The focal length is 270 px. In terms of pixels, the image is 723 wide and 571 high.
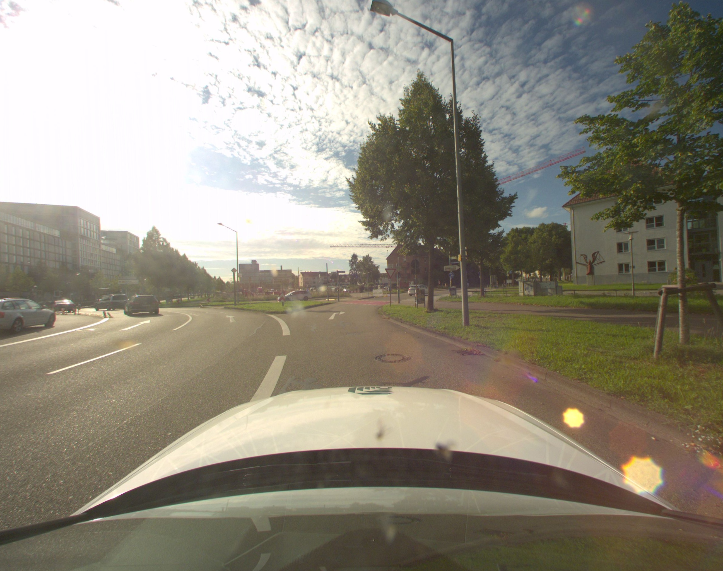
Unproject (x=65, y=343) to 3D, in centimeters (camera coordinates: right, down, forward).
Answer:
(-962, 188, 863)

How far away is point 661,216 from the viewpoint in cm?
3537

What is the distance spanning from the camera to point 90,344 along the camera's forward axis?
8249 mm

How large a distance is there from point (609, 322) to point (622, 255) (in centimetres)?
3722

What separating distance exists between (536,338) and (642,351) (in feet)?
5.90

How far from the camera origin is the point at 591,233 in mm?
37448

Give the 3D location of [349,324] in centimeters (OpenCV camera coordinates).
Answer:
(-72, 168, 1140)

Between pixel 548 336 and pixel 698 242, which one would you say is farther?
pixel 698 242

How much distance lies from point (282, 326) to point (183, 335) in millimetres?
3492

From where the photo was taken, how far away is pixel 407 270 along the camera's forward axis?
2968 inches

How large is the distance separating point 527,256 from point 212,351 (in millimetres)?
60559

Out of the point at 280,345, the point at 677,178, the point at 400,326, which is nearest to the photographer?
the point at 677,178

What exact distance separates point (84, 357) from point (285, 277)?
52.9 ft

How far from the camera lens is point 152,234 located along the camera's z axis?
52.6 meters

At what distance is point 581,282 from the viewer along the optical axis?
38.4m

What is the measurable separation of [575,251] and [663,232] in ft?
28.2

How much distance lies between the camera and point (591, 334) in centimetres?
648

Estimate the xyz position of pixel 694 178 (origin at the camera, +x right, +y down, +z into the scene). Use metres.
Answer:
(5.26, -1.67, 4.34)

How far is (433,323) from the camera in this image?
31.5 ft

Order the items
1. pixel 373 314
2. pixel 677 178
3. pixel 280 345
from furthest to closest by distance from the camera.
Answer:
pixel 373 314 → pixel 280 345 → pixel 677 178

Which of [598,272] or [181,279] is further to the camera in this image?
[181,279]

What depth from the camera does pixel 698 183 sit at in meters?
4.00

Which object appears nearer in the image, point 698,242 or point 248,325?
point 248,325
